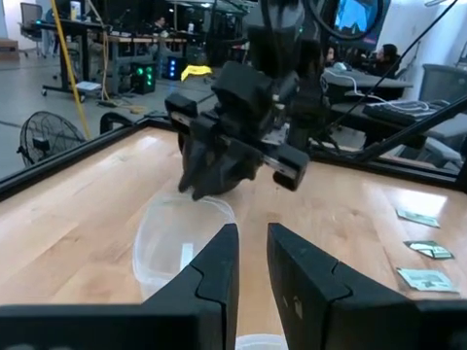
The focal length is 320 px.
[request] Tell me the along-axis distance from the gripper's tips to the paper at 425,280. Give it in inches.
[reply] Looks like 8.2 in.
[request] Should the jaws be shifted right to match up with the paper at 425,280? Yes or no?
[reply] Yes
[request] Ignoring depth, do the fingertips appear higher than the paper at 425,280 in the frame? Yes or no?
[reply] Yes.
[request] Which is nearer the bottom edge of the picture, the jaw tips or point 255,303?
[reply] Point 255,303 is closer to the bottom edge than the jaw tips.
